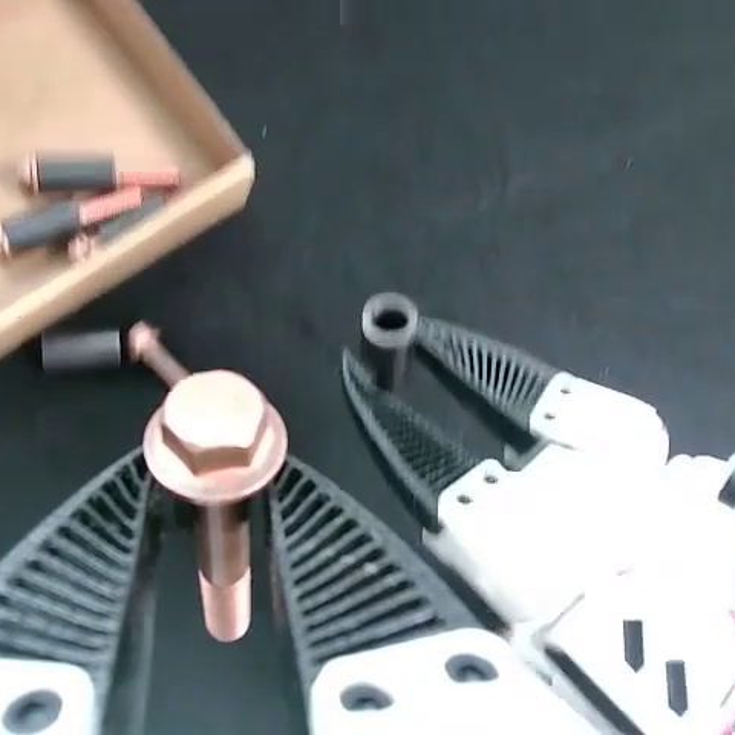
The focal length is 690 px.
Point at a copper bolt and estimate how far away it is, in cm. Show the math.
Location: (215, 437)
Edges: (162, 485), (279, 469)
Span in pixels = √((279 - 162)² + (485 - 469)²) = 118 px
Actual span ≈ 1.9 cm
Distance from the camera = focal length × actual span / span in pixels = 690 × 1.9 / 118 = 11.1 cm
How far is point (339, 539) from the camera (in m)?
0.10
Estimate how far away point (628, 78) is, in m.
0.42
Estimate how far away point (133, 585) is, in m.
0.10
